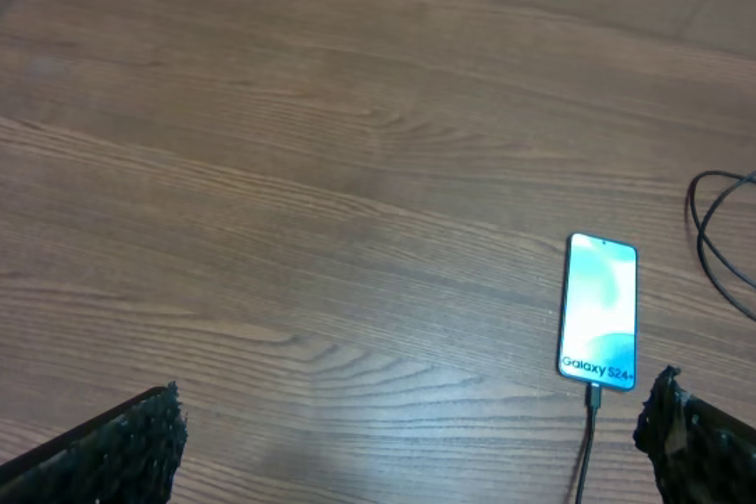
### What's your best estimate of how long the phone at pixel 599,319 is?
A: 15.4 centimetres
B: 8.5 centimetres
A

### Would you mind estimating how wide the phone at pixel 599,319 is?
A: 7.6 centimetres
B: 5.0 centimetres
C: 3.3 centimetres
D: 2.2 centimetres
A

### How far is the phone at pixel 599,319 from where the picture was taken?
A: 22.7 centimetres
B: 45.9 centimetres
B

